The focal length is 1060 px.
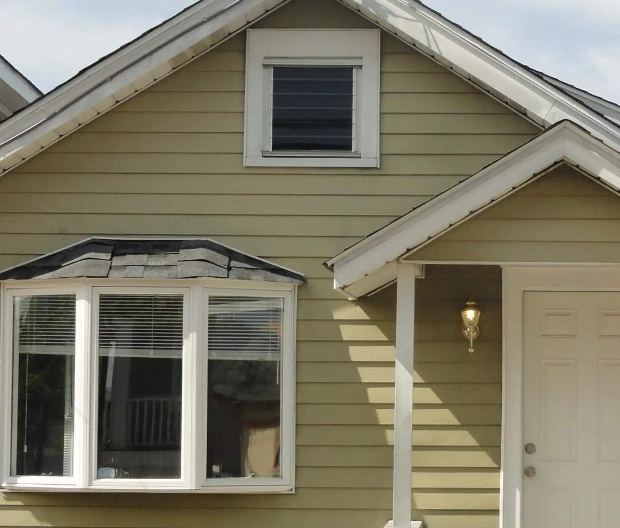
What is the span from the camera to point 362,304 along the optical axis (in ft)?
23.0

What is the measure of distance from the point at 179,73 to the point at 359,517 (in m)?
3.20

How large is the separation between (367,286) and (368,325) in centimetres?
38

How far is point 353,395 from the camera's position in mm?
6929

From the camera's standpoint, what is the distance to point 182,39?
22.9 feet

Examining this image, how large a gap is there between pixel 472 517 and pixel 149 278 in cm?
259

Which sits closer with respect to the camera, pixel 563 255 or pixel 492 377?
pixel 563 255

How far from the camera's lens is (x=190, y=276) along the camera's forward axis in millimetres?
6704

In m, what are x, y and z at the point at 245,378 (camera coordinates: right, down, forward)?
(-0.42, 0.75, 6.88)

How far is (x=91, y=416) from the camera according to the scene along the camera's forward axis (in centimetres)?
676

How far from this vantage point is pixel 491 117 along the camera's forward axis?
23.1 ft

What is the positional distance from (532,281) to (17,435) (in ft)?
11.6

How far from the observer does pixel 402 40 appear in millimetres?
7090

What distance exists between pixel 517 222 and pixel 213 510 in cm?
278

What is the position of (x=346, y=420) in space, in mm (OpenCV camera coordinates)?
(239, 1026, 6913)

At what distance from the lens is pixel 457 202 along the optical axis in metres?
5.77

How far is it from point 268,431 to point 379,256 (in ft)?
5.37

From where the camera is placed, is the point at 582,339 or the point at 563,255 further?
the point at 582,339

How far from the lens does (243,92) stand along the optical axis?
719 cm

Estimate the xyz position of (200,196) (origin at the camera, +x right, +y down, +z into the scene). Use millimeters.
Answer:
(-733, -449, 7170)

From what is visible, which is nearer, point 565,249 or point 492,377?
point 565,249
